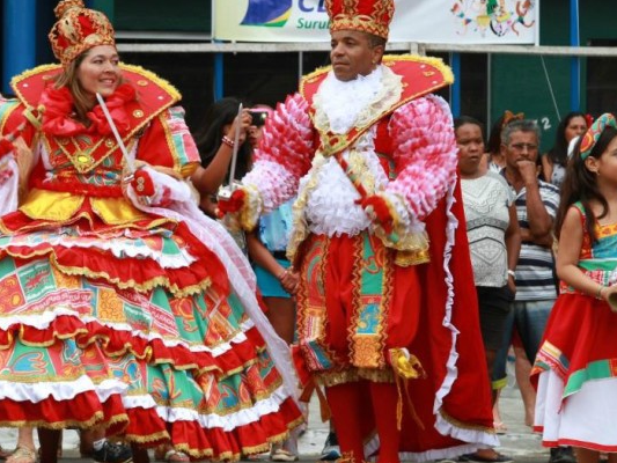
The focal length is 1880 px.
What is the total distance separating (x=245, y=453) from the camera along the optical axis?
8084 mm

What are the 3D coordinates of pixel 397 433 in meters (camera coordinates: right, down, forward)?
(0.39, 0.88, 8.18)

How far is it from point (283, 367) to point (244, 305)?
13.1 inches

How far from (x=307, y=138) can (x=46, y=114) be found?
1.18 metres

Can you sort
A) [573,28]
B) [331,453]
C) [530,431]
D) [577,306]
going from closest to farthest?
[577,306], [331,453], [530,431], [573,28]

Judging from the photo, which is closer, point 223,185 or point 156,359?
point 156,359

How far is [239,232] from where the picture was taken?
10.2 m

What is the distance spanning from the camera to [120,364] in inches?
311

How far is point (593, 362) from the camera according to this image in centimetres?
760

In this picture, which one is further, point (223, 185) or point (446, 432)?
point (223, 185)

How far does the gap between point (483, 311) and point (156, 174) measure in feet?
9.50

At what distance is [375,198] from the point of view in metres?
7.87

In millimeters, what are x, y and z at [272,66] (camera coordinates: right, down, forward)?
(-318, -1463, 16678)

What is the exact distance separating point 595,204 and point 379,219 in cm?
90

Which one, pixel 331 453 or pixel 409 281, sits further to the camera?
pixel 331 453

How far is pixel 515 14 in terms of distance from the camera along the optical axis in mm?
13408

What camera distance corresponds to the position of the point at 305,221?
827 centimetres

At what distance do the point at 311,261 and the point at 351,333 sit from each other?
0.40 m

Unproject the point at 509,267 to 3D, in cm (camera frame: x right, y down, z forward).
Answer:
(115, 21, 1079)

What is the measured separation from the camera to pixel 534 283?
36.0 feet

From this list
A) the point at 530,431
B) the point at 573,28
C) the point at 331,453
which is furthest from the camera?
the point at 573,28

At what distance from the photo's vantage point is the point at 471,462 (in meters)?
10.4

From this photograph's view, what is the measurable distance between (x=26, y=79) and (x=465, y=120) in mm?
2886
